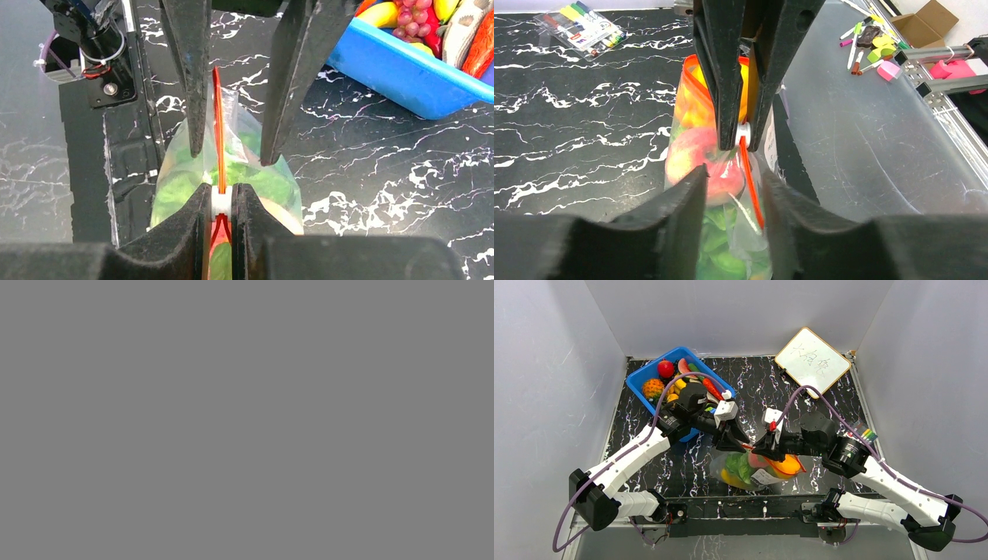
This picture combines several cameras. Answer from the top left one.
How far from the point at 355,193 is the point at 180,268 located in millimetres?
393

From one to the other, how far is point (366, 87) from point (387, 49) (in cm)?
12.4

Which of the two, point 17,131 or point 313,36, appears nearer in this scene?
point 313,36

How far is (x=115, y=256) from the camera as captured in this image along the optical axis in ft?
0.121

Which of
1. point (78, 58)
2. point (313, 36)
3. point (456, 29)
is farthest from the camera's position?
point (78, 58)

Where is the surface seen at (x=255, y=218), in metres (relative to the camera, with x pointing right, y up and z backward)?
(0.002, -0.024, -0.097)

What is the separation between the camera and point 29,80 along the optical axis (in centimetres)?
48.2

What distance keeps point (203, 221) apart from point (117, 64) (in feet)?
1.443

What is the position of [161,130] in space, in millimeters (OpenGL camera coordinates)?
(-120, 13, -450)

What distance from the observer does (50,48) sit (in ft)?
1.630

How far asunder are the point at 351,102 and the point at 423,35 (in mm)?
133

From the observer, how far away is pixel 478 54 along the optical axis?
0.421 m

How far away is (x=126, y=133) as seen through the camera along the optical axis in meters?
0.450

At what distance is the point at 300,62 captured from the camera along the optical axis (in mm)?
129

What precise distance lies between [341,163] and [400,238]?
0.416m

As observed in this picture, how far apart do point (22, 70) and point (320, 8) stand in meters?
0.530

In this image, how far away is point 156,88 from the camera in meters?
0.476

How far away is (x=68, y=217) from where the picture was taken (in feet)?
1.324

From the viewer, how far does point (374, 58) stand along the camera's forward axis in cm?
40.1

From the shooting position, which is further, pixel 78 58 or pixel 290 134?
pixel 78 58

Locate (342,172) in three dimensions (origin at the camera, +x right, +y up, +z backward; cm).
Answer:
(12.7, -4.4, -43.0)

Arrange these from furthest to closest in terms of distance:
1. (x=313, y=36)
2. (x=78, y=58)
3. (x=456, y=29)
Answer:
(x=78, y=58), (x=456, y=29), (x=313, y=36)
